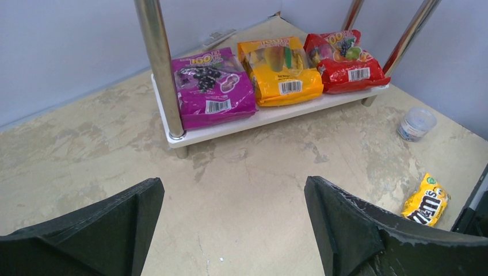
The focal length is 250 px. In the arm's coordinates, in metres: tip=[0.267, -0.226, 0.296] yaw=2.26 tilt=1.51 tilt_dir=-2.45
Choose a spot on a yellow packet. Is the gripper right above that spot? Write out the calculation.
Yellow packet: pixel (287, 81)
Where the gripper would land: (229, 275)
Gap right in the picture ~ 0.089 m
Gap up in the picture ~ 0.291 m
Picture right, in the arm's axes = (cos(yaw), sin(yaw)) = (cos(2.26), sin(2.26)) = (-0.636, 0.772)
Picture up, in the arm's axes = (-sin(yaw), cos(yaw)) = (-0.772, -0.636)
Move = gap right * picture right + gap up * picture up = 0.089 * (-0.636, 0.772) + 0.291 * (-0.772, -0.636) = (-0.281, -0.116) m
Target = tip + move = (0.267, -0.226) + (-0.281, -0.116) = (-0.014, -0.342) m
Distance to move = sqrt((-0.281)**2 + (-0.116)**2) = 0.304 m
Lined up (within 0.02 m)? 0.304 >= 0.02, so no
